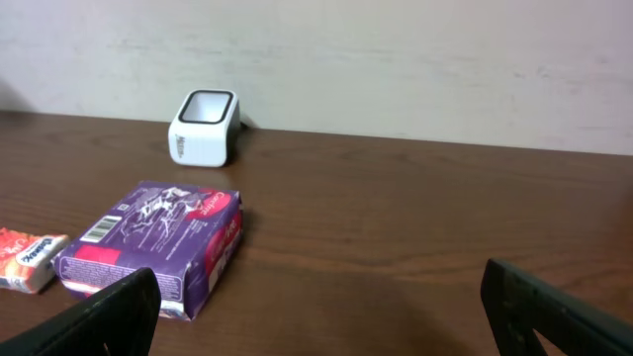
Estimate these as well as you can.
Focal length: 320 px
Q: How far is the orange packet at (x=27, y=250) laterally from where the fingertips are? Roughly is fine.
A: The arm's lateral step to align the jaws with the orange packet at (x=27, y=250) is 26cm to the left.
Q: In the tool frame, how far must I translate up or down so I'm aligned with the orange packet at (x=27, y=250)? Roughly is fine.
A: For the arm to point straight at the orange packet at (x=27, y=250), its up/down shift in gripper coordinates is 11cm down.
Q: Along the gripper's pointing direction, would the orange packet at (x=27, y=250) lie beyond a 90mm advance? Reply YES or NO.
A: YES
